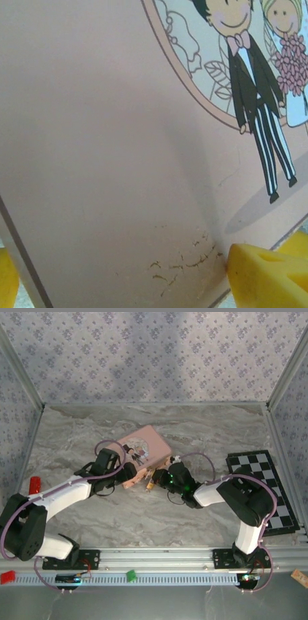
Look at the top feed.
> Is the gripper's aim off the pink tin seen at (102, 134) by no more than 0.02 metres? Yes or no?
no
